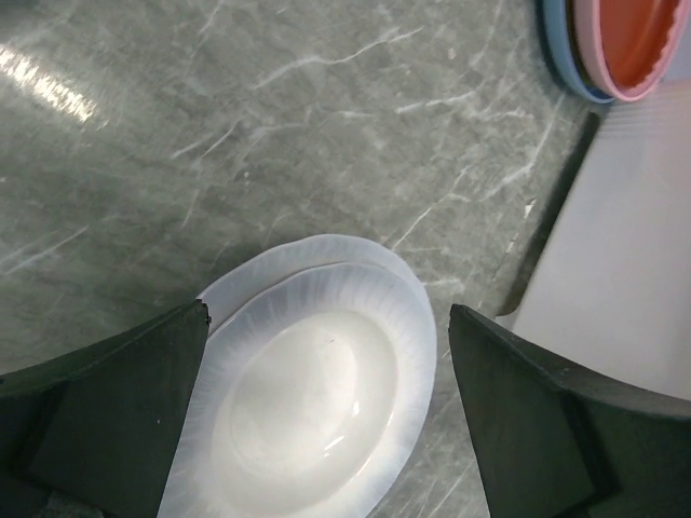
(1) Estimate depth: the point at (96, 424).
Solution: ~8 cm.
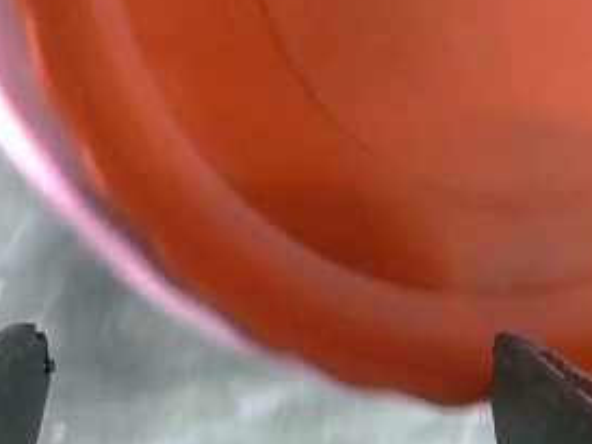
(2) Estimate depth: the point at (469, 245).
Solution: ~16 cm.
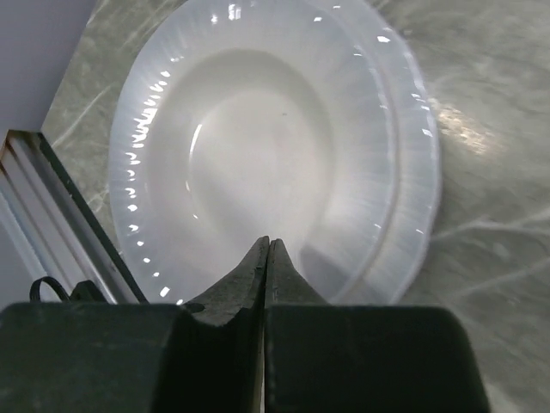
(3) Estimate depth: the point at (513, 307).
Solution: ~16 cm.
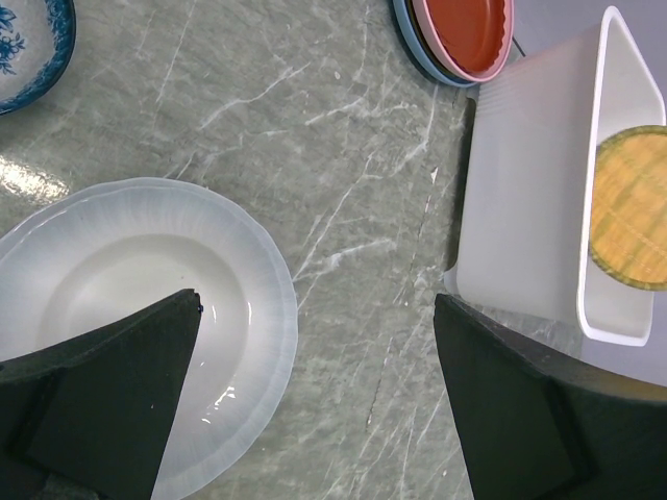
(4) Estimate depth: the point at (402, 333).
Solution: ~47 cm.
